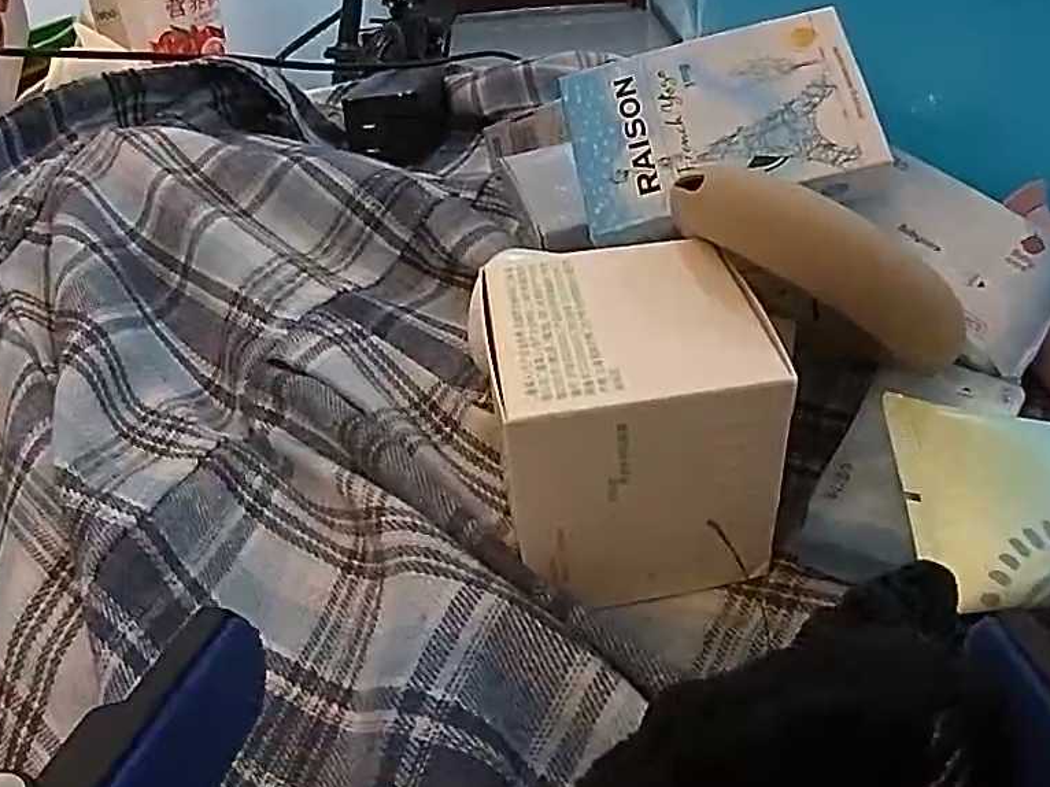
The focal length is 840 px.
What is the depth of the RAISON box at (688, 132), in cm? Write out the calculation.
Physical span ≈ 8.7 cm
Edges: (574, 165), (864, 82)
Span in pixels = sqrt((864 - 574)^2 + (165 - 82)^2) = 302 px
Distance = focal length * physical span / span in pixels = 840 * 8.7 / 302 = 24.2 cm
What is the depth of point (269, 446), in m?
0.207
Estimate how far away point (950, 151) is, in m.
0.297
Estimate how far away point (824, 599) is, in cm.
18.1
